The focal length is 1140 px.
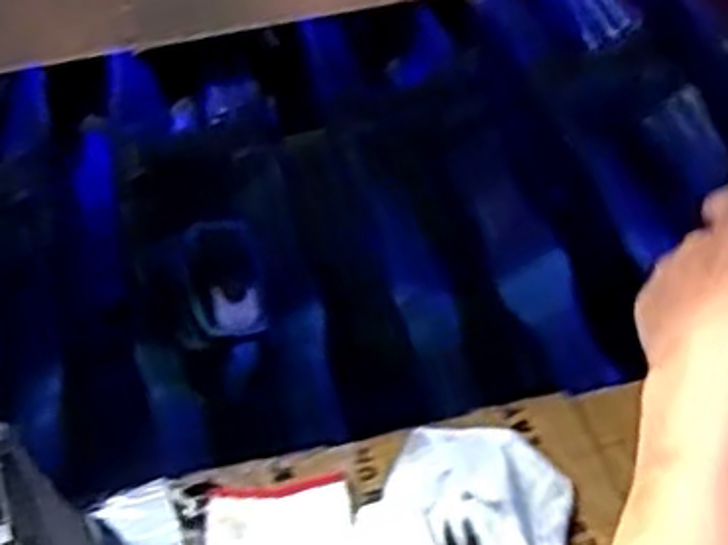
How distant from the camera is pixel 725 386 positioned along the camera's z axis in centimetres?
47.8

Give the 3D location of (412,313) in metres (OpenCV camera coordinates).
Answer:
(0.036, 0.031, 0.863)

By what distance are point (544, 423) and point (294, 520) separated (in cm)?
17.3

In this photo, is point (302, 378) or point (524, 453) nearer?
point (524, 453)

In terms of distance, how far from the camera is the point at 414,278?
35.13 inches

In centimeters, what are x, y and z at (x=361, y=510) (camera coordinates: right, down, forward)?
(-0.2, 14.1, 68.1)

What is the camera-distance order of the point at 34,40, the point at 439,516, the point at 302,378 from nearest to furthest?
the point at 34,40
the point at 439,516
the point at 302,378

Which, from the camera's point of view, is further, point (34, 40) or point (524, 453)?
point (524, 453)

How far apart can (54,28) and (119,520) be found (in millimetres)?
337

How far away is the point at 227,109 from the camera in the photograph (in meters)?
1.105

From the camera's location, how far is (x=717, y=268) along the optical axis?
540mm

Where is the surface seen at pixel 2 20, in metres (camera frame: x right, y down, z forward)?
(-0.141, -0.099, 0.449)

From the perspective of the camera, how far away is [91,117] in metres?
1.075

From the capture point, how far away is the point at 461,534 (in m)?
0.665

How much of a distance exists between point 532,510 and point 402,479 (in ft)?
0.285

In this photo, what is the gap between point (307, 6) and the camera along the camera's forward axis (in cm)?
47.8

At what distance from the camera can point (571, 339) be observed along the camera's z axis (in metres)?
0.844

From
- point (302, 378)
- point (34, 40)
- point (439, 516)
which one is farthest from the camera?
point (302, 378)

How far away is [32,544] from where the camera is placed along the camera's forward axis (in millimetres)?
597

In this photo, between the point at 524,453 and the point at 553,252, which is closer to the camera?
the point at 524,453

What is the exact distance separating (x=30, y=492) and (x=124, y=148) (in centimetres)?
49.5

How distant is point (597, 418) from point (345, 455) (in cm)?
16.1

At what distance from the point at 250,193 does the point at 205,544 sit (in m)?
0.376
